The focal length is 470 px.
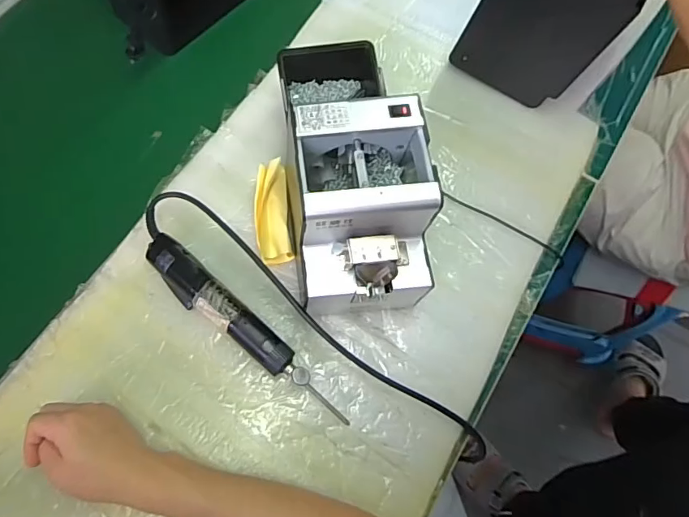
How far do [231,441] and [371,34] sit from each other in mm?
570

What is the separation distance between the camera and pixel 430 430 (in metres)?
0.500

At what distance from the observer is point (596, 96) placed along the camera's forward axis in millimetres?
711

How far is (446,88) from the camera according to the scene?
66.8 cm

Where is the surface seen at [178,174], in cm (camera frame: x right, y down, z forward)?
(-20.6, -10.4, 55.9)

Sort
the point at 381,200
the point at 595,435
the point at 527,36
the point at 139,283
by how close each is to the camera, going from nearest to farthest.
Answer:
the point at 381,200 < the point at 139,283 < the point at 527,36 < the point at 595,435

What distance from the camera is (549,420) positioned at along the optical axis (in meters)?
1.297

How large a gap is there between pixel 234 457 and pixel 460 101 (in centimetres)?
52.4

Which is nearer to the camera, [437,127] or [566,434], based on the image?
[437,127]

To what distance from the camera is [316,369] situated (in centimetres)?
50.4

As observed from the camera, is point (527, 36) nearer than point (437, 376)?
No

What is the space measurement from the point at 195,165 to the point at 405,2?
0.404 meters

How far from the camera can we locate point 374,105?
18.22 inches

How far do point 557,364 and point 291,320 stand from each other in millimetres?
1034

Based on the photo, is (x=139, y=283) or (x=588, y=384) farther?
(x=588, y=384)

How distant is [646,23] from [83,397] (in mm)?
878

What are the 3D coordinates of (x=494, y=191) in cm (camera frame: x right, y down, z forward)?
(17.7, -8.1, 61.5)

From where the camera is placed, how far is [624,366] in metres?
1.287

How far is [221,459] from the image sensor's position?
0.454 m

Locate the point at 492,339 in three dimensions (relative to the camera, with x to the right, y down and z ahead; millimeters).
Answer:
(155, 88, 547)

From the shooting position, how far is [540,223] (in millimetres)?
606

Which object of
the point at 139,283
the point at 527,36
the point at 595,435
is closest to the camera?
the point at 139,283

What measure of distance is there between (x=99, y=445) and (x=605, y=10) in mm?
651
